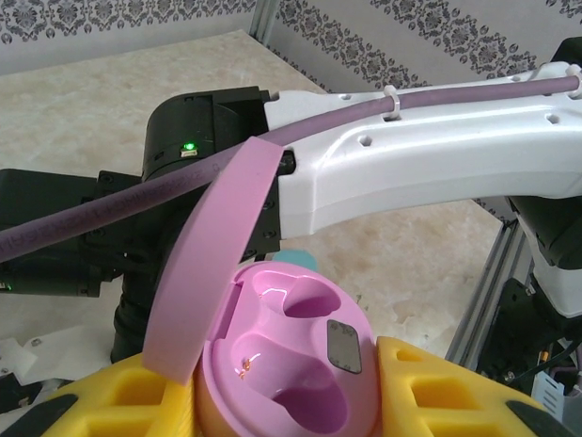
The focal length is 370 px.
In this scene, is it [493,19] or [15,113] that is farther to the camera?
[493,19]

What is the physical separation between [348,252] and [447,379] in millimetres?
457

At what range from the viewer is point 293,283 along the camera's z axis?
0.338ft

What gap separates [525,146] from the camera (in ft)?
0.576

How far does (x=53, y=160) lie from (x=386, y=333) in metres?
0.469

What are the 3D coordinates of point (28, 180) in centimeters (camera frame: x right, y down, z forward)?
(-13.2, -1.9, 18.3)

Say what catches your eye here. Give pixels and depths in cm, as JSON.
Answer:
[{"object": "pink charging case", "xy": [294, 362], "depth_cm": 7.9}]

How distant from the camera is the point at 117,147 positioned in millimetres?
505

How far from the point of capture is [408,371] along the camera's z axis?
7.2 centimetres

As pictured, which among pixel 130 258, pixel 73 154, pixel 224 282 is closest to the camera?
pixel 224 282

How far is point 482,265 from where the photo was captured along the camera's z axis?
23.87 inches

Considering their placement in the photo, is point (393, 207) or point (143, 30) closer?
point (393, 207)

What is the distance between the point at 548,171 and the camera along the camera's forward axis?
18.9 cm

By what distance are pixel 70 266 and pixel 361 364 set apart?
0.565ft

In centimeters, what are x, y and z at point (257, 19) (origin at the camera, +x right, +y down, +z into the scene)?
(-8.0, -47.2, 87.8)

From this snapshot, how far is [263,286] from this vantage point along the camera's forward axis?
9.9 cm

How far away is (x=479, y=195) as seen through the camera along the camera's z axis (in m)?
0.200

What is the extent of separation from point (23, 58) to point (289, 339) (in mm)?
659
